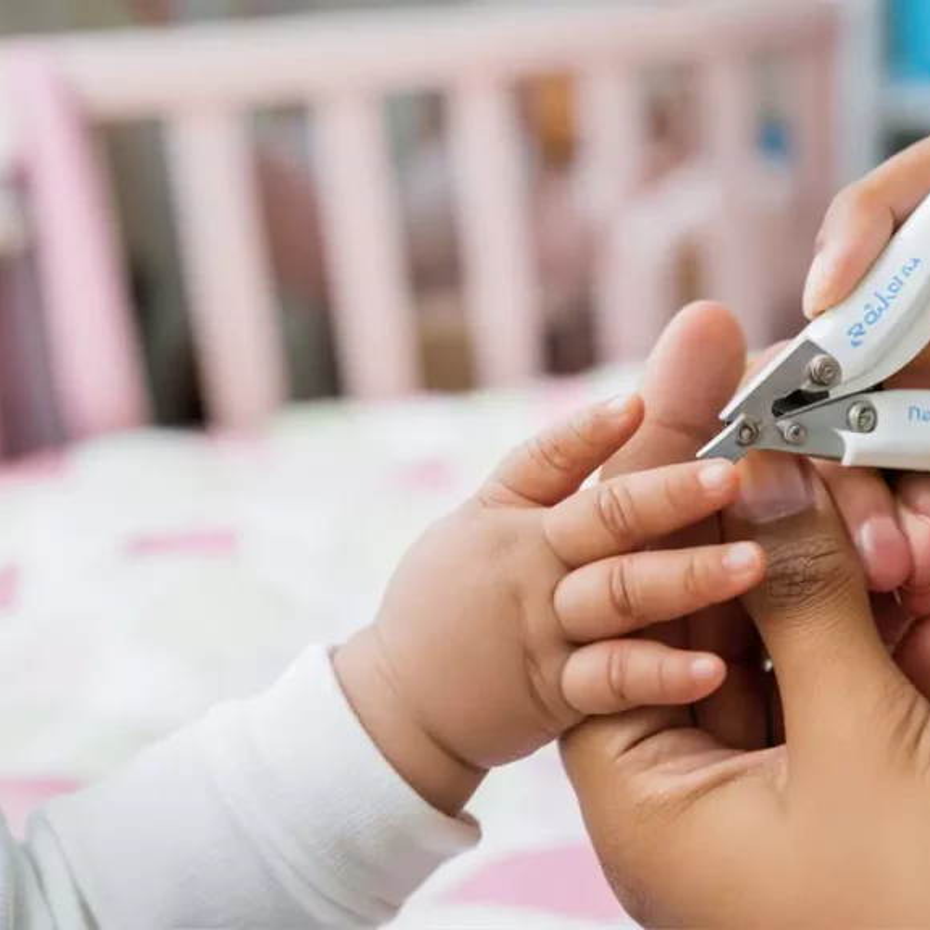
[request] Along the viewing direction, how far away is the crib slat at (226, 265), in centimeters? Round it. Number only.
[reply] 257
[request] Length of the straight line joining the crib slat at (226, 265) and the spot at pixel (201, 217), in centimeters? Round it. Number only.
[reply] 6
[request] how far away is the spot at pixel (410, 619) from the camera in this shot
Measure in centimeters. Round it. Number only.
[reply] 145
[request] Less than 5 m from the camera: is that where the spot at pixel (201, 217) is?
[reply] yep
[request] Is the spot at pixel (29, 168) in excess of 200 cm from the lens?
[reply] yep
